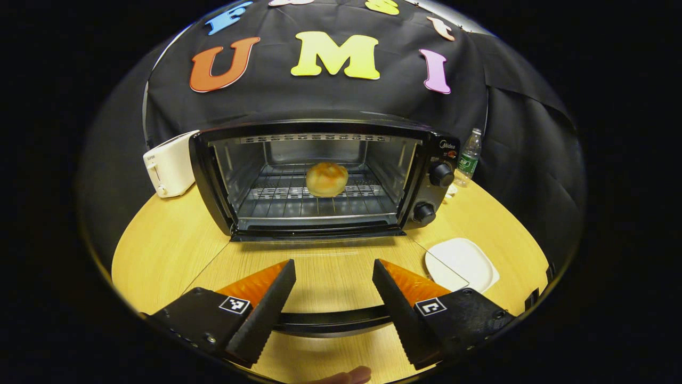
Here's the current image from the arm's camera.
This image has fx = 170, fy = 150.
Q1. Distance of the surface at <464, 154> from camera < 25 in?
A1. Yes.

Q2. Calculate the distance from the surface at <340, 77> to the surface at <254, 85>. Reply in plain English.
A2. Close to 12.0 in.

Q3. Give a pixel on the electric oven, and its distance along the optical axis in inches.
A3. <435, 192>, 8.2 in

